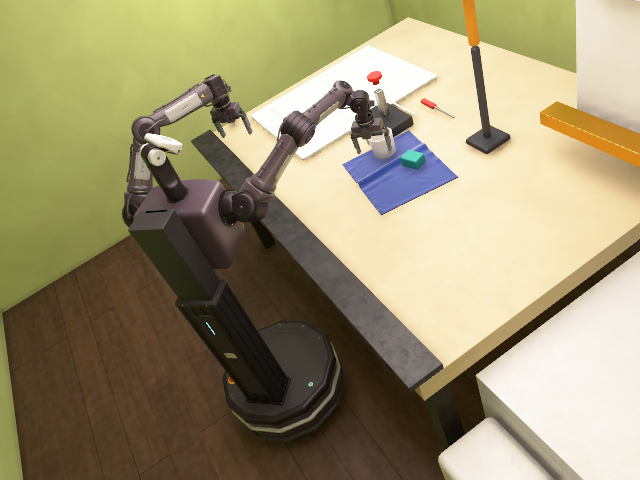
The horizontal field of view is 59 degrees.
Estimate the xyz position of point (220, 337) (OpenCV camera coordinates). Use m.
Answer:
(-0.361, 0.354, 2.068)

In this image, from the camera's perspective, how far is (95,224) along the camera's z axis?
387.1 centimetres

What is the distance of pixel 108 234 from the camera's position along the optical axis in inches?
155.66

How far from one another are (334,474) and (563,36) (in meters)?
2.38

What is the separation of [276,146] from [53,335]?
2464 millimetres

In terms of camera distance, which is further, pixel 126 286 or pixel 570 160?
pixel 126 286

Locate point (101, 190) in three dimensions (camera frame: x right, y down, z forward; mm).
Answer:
(-1449, -328, 3774)

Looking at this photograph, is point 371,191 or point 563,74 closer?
point 371,191

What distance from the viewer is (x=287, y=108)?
9.555 ft

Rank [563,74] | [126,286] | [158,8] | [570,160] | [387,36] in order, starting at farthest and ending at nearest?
[126,286] > [158,8] > [387,36] > [563,74] > [570,160]

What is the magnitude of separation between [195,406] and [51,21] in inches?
88.28

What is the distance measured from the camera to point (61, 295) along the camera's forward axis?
378.9cm

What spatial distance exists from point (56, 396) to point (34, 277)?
104.0cm

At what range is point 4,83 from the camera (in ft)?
10.49

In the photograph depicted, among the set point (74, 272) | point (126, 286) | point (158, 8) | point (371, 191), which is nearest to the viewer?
point (371, 191)

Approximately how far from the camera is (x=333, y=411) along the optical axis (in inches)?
97.74

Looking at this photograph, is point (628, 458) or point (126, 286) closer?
point (628, 458)

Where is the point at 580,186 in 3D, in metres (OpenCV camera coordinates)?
(0.886, -0.182, 1.936)

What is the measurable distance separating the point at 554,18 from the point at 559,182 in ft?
4.34

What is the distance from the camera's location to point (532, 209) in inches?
76.02

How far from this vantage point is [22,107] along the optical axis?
330.0 cm

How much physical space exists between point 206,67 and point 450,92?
1.81 meters

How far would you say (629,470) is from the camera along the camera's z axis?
1378mm
